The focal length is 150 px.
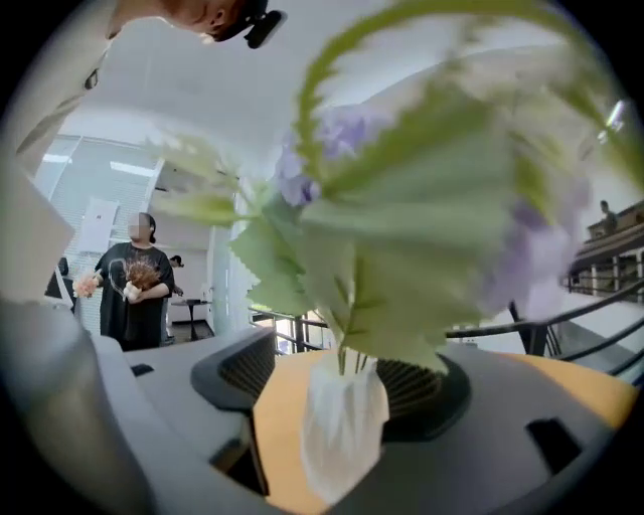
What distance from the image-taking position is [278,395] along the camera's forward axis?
0.931ft

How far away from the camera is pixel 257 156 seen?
1.52 m

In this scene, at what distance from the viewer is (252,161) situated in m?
1.49

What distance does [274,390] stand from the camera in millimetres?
303
